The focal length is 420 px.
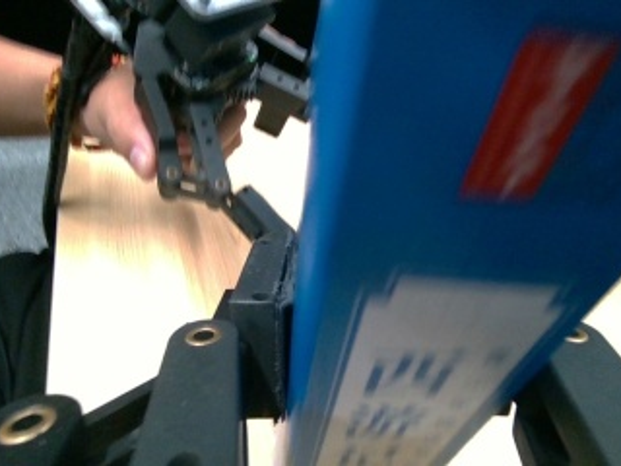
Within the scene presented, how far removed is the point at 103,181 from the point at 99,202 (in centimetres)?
2.7

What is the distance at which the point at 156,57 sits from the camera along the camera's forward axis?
202 mm

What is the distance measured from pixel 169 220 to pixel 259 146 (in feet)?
0.42

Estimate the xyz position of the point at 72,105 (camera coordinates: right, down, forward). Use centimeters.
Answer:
(-14.7, -7.9, 26.3)

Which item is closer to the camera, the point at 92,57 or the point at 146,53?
the point at 146,53

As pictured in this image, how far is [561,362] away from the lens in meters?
0.06

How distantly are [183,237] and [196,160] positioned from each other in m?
0.12

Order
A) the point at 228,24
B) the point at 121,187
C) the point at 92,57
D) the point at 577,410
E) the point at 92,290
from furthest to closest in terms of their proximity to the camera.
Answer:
the point at 121,187 → the point at 92,290 → the point at 92,57 → the point at 228,24 → the point at 577,410

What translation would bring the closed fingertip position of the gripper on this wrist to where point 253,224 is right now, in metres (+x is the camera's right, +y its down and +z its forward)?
(-0.042, -0.011, 0.110)

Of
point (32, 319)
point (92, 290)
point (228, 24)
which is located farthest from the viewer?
point (32, 319)

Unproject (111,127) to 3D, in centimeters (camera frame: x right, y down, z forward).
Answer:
(-11.1, -5.9, 23.9)

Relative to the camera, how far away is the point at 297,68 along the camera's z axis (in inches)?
9.48

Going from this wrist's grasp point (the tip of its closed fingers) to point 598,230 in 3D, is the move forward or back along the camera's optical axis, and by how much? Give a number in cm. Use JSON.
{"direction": "back", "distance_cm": 7.0}

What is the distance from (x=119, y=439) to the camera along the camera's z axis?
0.07 meters

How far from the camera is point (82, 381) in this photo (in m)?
0.24

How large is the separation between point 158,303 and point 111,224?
0.09 m

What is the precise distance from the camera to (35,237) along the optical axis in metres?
1.14

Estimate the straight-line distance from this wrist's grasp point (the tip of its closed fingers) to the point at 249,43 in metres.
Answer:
0.15

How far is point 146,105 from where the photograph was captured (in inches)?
8.28

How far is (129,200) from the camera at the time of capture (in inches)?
13.59

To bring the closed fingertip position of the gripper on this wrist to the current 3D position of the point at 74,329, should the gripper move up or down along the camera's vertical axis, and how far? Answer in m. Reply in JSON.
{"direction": "down", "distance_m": 0.052}

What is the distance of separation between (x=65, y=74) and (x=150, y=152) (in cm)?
8.3

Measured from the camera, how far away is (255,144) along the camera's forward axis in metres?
0.42

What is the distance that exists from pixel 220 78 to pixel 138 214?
168 millimetres

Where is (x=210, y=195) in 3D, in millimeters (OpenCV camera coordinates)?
(-52, -20, 221)

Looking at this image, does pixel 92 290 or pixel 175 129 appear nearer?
pixel 175 129

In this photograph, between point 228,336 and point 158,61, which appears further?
point 158,61
